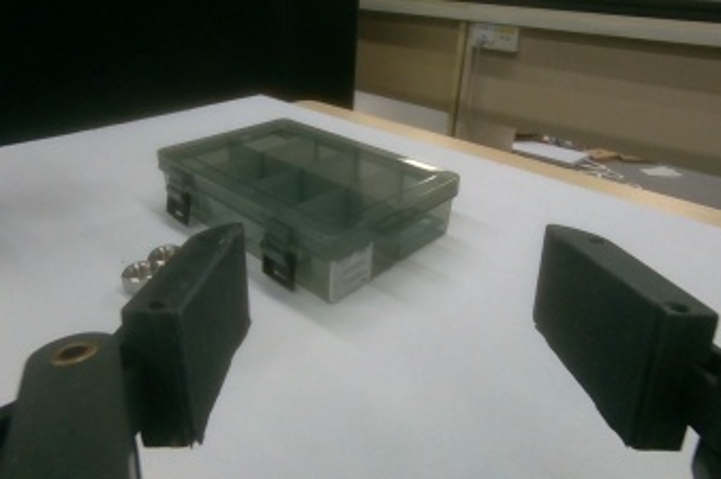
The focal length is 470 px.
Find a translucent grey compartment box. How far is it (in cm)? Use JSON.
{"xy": [339, 206], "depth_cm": 31.0}
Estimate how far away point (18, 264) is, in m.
0.301
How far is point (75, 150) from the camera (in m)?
0.474
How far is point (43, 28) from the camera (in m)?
0.804
